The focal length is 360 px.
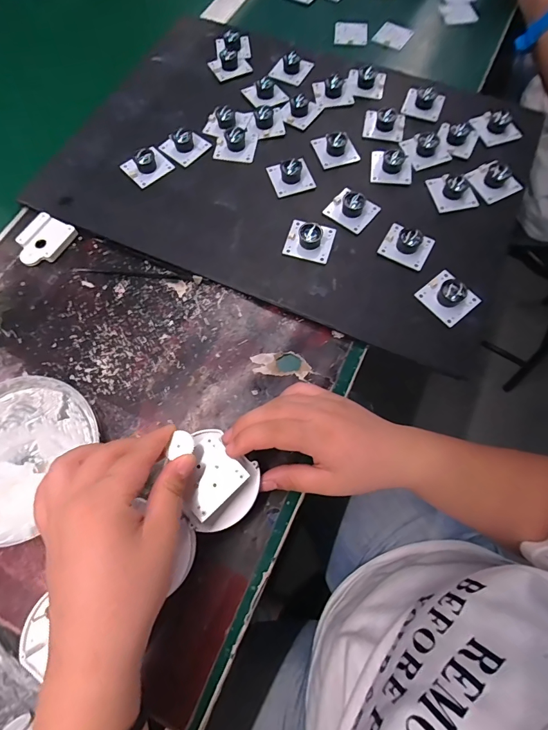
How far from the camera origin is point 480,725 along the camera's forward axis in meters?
0.185

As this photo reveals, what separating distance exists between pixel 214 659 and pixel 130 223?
1.256 ft

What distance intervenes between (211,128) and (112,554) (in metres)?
0.435

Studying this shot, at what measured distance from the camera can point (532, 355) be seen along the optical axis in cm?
97.2

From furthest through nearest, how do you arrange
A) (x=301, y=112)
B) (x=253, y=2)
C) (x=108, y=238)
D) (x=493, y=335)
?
(x=493, y=335) > (x=253, y=2) > (x=301, y=112) > (x=108, y=238)

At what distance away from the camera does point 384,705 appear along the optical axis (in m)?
0.227

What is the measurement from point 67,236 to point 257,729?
1.787ft

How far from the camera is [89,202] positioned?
0.377m

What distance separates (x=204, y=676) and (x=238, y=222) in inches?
14.94

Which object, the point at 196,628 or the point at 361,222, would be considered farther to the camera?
the point at 361,222

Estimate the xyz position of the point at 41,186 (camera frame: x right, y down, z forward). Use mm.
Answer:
(-251, -194, 390)

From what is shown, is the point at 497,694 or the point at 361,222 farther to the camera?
the point at 361,222

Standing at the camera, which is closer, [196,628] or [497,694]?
[497,694]

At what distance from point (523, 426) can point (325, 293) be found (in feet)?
3.595

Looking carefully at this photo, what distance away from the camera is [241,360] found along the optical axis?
32.4cm

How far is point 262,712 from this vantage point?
1.261ft

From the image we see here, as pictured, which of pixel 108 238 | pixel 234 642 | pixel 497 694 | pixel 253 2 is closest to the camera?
pixel 497 694

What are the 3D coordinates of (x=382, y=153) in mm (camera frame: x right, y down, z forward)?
(117, -228, 390)

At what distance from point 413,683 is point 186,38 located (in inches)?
27.59

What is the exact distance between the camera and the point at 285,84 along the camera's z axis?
43.8 cm

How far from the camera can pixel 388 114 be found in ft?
1.314

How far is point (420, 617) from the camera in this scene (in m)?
0.264

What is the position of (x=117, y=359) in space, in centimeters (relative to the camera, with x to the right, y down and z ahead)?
(-14.2, -0.5, 32.6)
